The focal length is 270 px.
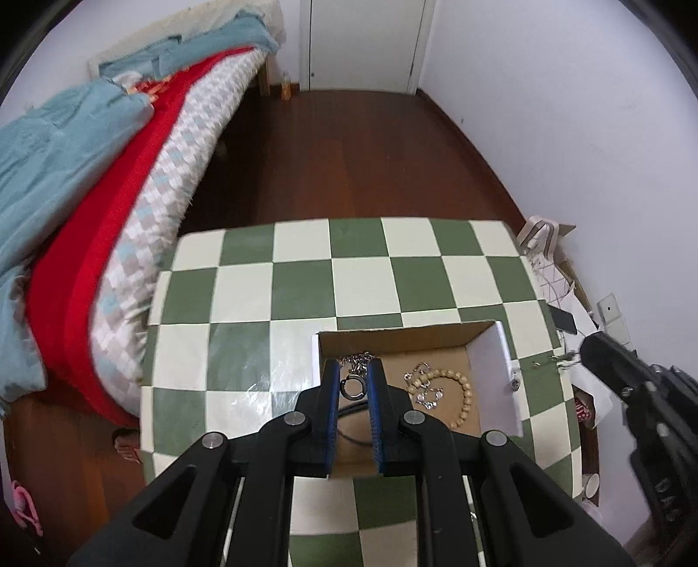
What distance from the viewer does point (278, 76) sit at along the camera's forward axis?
55.00 inches

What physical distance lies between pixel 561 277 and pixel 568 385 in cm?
58.3

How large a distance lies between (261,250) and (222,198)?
0.819 m

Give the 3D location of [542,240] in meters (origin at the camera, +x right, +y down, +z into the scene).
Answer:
(0.561, -0.162, 0.626)

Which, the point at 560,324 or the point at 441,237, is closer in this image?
the point at 441,237

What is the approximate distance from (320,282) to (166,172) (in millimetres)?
403

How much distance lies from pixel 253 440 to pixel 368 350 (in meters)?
0.190

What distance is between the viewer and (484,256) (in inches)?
13.93

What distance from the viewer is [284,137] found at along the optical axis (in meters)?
1.191

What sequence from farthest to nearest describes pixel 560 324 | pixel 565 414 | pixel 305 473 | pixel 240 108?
pixel 240 108 → pixel 560 324 → pixel 565 414 → pixel 305 473

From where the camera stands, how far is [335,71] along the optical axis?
1.443 m

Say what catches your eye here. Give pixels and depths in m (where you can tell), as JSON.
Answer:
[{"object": "open white cardboard box", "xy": [493, 371], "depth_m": 0.229}, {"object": "green-and-cream checkered table", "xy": [301, 279], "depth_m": 0.311}, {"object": "wooden bead bracelet", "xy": [463, 393]}, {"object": "bed", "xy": [131, 175]}, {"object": "small dark ring", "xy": [354, 388]}, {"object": "thin silver chain", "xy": [563, 359]}]

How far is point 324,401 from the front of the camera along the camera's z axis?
0.091 m

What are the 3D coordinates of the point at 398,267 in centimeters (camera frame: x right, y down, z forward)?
(5.8, -3.6, 33.0)

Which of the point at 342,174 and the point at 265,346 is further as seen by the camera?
the point at 342,174

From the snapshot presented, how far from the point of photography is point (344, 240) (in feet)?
1.121

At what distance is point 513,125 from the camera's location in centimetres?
84.8

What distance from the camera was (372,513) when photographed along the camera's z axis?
19.7 centimetres
